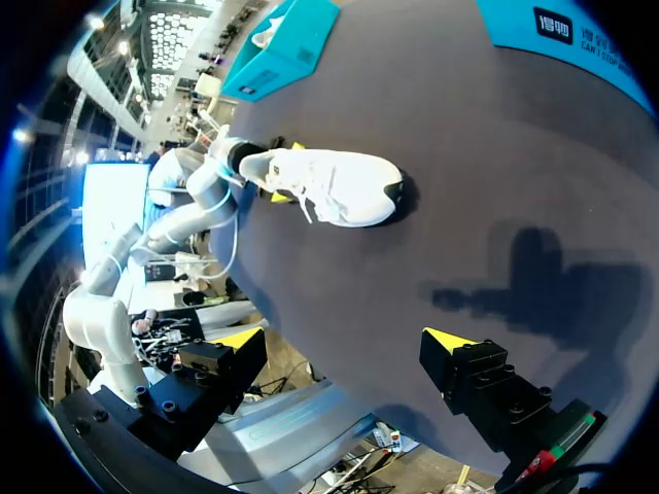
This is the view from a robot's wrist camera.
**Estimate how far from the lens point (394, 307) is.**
289 mm from the camera.

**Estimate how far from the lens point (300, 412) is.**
524 mm from the camera.

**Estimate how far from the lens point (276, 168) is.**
307 mm from the camera.

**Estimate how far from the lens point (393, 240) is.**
288 mm from the camera.

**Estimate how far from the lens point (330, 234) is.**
366 mm from the camera.

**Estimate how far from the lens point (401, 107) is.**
263 mm from the camera.

